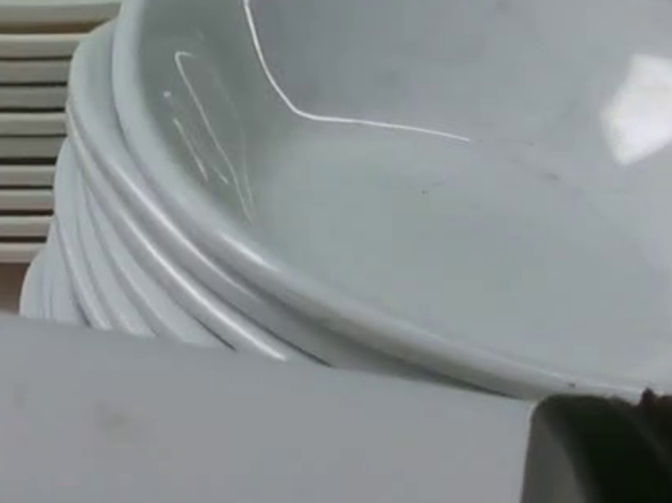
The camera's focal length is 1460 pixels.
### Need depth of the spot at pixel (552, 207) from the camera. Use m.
It's roughly 0.266 m from the lens.

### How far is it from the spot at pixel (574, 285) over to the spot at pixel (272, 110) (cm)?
It's about 5.9 cm.

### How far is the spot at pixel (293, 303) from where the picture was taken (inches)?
It's about 7.3 in away.

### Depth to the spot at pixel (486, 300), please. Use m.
The depth is 0.236 m.

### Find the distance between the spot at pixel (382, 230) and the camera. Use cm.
About 24.7 cm from the camera.

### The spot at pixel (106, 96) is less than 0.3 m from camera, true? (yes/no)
yes

